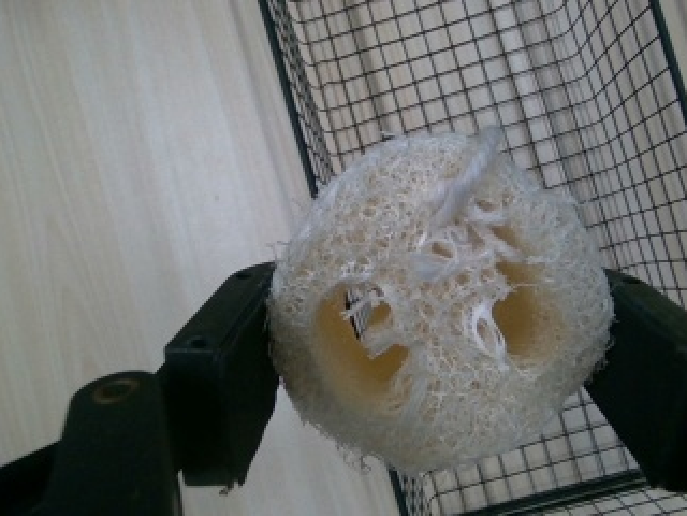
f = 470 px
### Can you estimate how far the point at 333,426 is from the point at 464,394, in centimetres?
2.3 cm.

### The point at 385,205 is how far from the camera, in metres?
0.072 m.

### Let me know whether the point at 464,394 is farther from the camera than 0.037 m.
Yep.

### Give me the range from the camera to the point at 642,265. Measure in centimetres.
23.6 cm.

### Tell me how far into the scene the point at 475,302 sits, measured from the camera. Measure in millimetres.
71 mm.

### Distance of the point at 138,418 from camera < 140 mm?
Yep.

